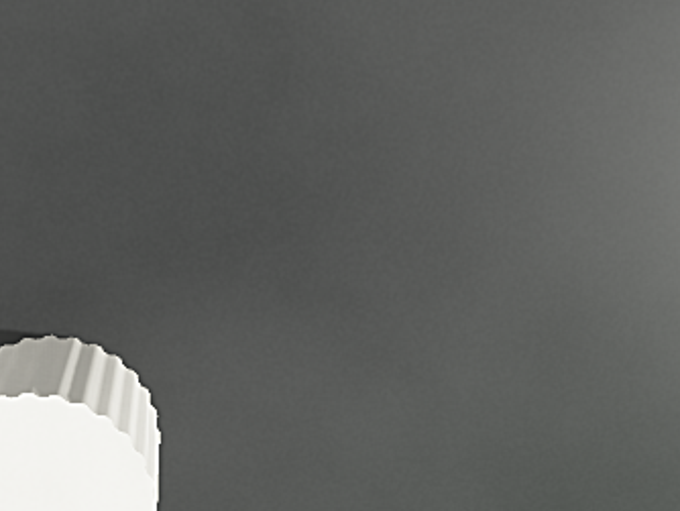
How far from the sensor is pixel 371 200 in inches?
6.43

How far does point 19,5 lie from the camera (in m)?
0.15

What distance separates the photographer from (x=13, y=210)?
0.16 m

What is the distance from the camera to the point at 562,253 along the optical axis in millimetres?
170

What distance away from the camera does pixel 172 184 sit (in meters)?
0.16

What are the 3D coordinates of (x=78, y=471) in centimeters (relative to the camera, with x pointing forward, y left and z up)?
(13.9, 3.5, -2.9)

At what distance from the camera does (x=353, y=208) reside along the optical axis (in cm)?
16.3

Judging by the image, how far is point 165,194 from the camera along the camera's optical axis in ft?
0.52

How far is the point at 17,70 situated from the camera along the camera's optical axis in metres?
0.15
